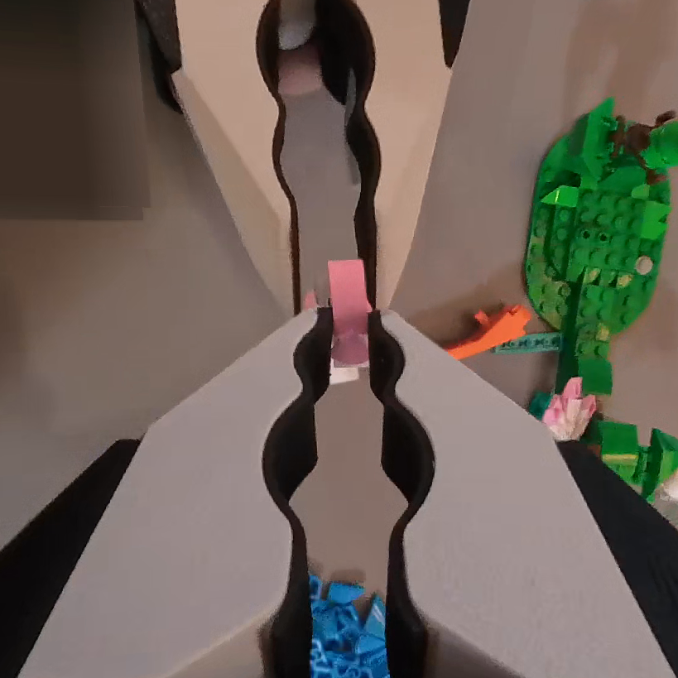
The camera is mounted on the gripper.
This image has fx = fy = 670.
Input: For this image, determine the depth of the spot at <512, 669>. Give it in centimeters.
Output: 6.4 cm
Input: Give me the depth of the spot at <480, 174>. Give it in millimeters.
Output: 294 mm
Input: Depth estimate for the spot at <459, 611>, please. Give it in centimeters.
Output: 7.0 cm
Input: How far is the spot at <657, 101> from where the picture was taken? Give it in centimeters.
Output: 30.4 cm
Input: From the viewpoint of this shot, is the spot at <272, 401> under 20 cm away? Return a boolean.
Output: True
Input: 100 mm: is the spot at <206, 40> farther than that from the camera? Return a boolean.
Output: True
